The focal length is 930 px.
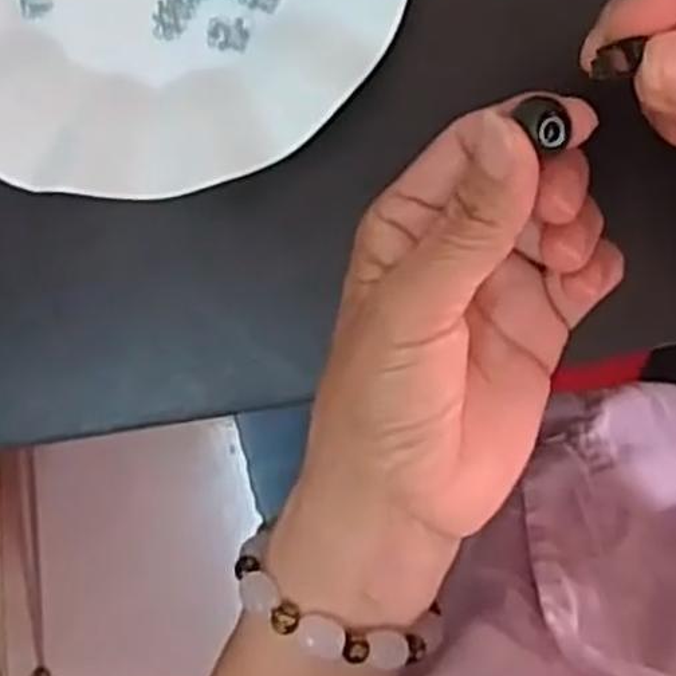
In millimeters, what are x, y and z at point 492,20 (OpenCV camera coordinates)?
(58, -119, 335)

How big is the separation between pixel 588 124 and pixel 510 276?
0.225 ft

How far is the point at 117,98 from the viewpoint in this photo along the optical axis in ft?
1.028

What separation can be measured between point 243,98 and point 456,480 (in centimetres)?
14.2

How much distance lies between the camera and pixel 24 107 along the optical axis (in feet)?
1.023

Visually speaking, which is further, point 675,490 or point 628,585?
point 675,490

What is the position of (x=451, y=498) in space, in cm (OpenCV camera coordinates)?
(3.1, 4.3, 27.1)

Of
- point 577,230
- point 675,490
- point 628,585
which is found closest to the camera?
point 577,230

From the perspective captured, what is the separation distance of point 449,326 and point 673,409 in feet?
0.697

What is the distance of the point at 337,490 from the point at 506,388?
0.197 feet

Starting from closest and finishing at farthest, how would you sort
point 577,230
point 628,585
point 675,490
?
point 577,230, point 628,585, point 675,490

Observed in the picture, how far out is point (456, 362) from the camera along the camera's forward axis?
250 millimetres

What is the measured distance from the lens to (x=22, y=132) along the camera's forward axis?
0.310m

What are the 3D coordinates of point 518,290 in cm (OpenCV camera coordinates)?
(5.6, -1.6, 29.1)

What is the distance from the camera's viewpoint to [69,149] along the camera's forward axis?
310 millimetres

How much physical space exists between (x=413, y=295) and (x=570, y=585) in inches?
4.72

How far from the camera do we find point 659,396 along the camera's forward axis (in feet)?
1.385

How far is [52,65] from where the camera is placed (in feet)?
1.035

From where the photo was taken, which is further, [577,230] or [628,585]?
[628,585]

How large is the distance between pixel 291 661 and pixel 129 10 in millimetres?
219

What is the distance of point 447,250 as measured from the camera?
0.784ft

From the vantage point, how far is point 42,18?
317mm
